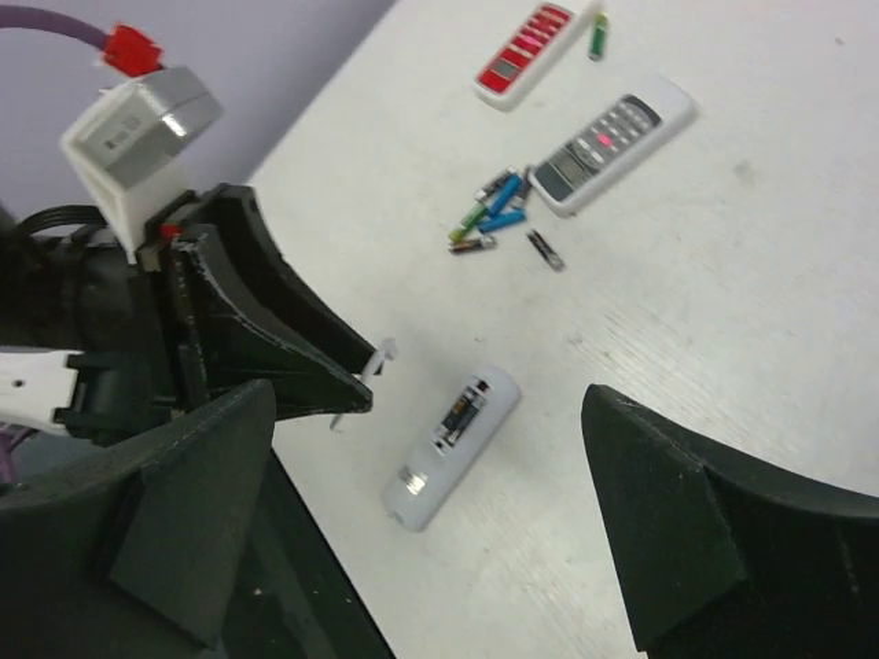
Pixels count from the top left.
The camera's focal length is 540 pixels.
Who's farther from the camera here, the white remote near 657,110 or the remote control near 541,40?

the remote control

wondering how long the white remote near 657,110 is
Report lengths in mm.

133 mm

